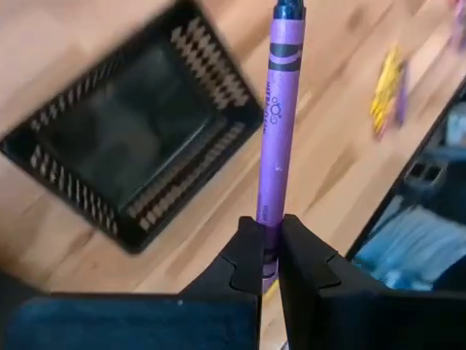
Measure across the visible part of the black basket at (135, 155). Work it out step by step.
True size ≈ 15.3 cm
Opposite edges: (64, 199), (236, 65)
Size in the image = sqrt((236 - 64)^2 + (199 - 65)^2) = 218 px
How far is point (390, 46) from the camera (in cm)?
42.6
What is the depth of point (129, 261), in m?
0.279
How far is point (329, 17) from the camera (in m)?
0.353
